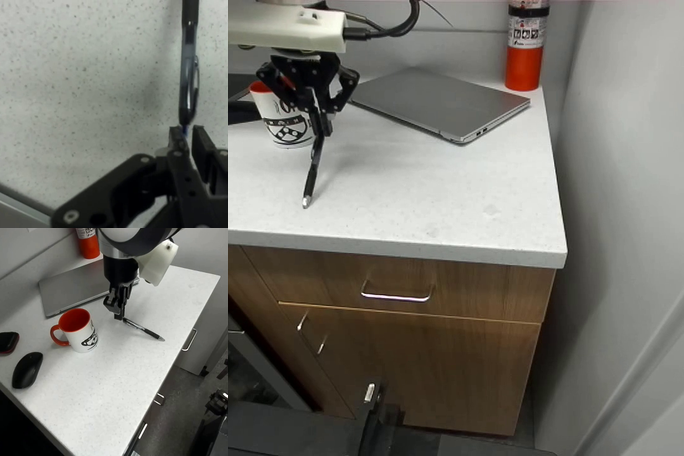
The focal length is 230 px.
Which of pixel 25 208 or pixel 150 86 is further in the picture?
pixel 25 208

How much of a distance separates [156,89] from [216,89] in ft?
0.181

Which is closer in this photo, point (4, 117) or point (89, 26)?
point (89, 26)

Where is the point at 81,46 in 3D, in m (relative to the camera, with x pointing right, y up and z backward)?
(-0.025, 0.054, -0.190)

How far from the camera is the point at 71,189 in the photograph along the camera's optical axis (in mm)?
249

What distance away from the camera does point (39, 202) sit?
10.04 inches

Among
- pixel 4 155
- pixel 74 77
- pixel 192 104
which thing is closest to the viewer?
pixel 192 104

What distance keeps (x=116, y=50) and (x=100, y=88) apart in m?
0.036

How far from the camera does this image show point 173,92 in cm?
20.4

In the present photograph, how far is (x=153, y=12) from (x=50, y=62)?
91mm

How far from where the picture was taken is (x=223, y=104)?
0.207m

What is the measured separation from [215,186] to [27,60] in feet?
0.545

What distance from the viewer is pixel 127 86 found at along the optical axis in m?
0.203

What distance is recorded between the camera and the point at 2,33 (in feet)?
0.618

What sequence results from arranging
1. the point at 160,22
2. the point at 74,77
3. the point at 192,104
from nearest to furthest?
the point at 192,104 < the point at 160,22 < the point at 74,77

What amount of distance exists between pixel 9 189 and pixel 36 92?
0.110 meters

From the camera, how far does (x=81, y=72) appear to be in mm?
199

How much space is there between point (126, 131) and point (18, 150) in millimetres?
102

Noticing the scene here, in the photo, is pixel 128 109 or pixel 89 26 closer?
pixel 89 26

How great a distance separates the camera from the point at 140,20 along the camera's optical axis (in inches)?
7.11

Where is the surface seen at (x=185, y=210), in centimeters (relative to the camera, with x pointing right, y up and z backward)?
(2.4, -3.2, -7.5)

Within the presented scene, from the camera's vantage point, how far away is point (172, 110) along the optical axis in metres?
0.211

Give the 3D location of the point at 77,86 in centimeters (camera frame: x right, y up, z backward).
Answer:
(-3.1, 2.4, -20.4)
